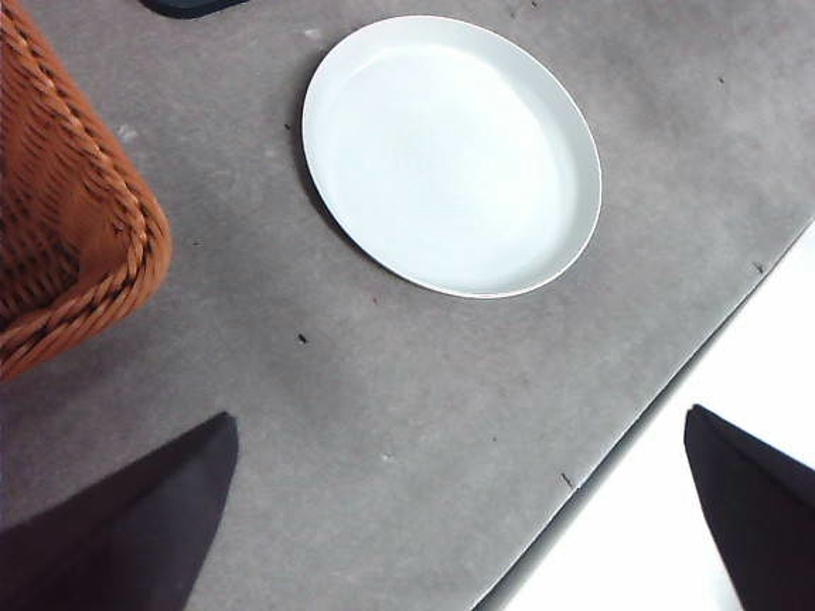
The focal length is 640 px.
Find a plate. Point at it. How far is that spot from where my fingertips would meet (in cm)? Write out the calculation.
Where the fingertips would meet: pixel (468, 426), depth ≈ 12.3 cm
Plate: pixel (449, 156), depth ≈ 39.2 cm
Forward = object depth − fingertip depth = 39.2 − 12.3 = 26.9 cm
Right of the fingertips ≈ -1.0 cm
Down from the fingertips ≈ -10.1 cm
Distance = √(forward² + right² + down²) = √(26.9² + (-1.0)² + (-10.1)²) = 28.8 cm
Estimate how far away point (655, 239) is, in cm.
43.3
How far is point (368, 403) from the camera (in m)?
0.325
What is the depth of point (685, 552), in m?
0.359
